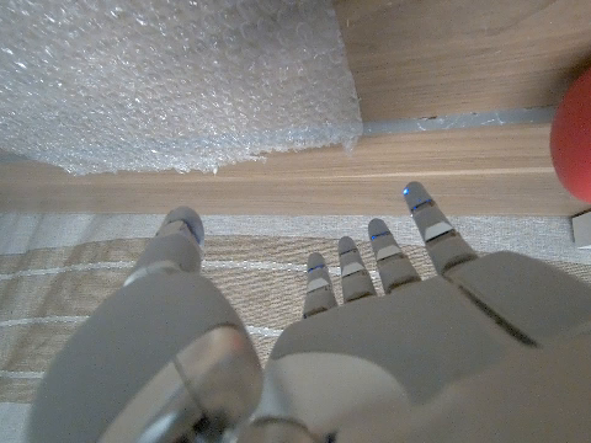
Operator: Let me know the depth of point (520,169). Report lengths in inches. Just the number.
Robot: 10.6
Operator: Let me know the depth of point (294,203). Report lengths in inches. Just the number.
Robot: 17.5
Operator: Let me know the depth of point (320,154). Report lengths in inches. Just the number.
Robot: 10.9
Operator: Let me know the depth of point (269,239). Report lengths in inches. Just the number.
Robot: 20.5
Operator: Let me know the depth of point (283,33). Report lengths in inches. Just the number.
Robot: 5.8
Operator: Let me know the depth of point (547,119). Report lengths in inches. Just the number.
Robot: 7.7
